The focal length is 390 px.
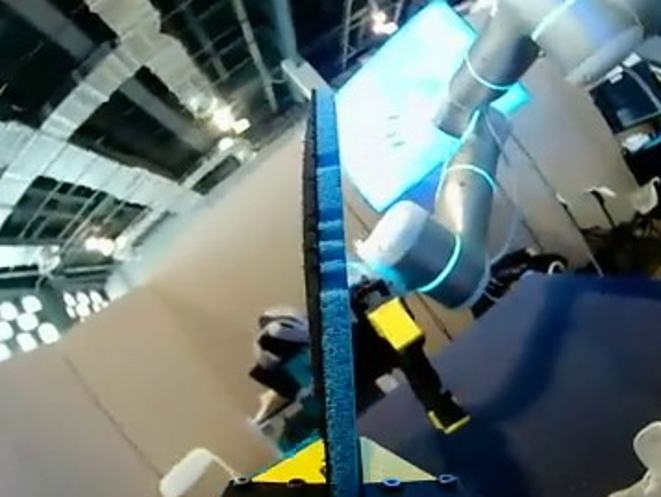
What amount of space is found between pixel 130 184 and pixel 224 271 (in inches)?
143.06

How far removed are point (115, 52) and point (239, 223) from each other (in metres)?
2.489

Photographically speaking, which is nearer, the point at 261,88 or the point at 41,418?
the point at 41,418

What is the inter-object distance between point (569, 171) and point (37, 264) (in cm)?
707.6

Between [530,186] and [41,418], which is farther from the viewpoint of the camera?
[530,186]

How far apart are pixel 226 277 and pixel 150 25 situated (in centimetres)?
275.2

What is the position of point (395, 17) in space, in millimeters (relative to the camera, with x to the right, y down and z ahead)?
(999, -3839, 5614)

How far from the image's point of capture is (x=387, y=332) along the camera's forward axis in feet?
0.892

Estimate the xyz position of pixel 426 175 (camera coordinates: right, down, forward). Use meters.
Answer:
(0.493, -0.385, 1.968)

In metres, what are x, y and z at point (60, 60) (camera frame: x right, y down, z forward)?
(-2.736, -1.979, 2.935)

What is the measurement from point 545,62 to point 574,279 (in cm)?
205.2

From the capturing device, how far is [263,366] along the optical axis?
1919mm

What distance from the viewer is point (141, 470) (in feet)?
6.325

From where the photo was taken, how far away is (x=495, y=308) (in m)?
1.015

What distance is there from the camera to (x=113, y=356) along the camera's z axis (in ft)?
7.415

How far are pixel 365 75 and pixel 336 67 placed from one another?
517.5cm

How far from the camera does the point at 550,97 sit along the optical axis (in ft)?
6.963

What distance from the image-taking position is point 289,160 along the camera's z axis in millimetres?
2403

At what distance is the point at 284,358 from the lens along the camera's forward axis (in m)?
1.934

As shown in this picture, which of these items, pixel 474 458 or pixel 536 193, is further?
pixel 536 193

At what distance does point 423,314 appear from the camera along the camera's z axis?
2.397 meters

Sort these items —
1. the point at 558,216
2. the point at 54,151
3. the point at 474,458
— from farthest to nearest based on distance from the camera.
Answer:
the point at 54,151
the point at 558,216
the point at 474,458

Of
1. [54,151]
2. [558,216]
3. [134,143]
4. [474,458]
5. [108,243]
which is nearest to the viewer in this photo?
[474,458]
